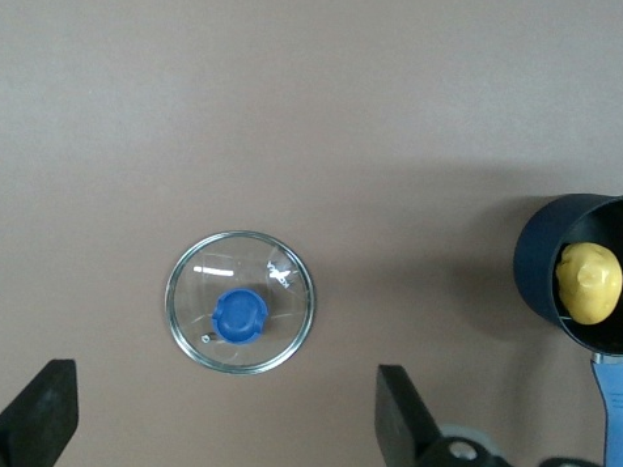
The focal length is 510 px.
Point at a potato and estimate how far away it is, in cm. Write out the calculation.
Location: (589, 281)
Edge pixels: (588, 242), (588, 325)
Span in the image = 325 - 242 = 83 px
True span: about 8.8 cm
Depth = focal length * true span / span in the image = 510 * 8.8 / 83 = 54.1 cm
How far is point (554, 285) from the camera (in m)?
0.560
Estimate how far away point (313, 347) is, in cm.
59.9
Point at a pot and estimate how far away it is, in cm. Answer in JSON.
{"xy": [537, 262], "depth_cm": 53.9}
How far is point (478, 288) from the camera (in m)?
0.597
